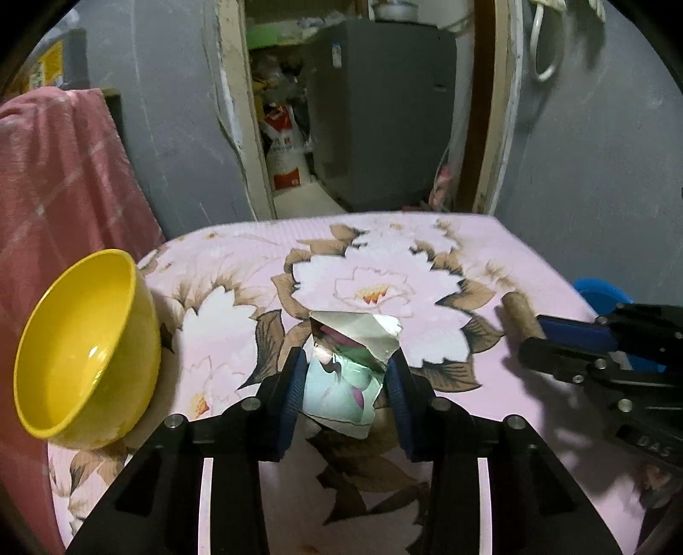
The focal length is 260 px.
Need the farther of the point at (465,249) and the point at (124,356) from the camera. point at (465,249)
From this vantage point, how far off is the point at (550,237) in cm? Digits only. 65.8
What is the distance between the camera and the point at (553,269) in cm? Digits only. 67.6
Find the depth of the point at (290,207). Report lengths in cm. Digits only. 125.4
Taking depth into account, what's the distance between the point at (465,249) and the point at (185,416) in cm? Digits only. 19.6
Depth of the point at (185,416) from the viewer in cm? Digits only. 6.8
The point at (516,371) — depth in cm? Digits only. 12.2
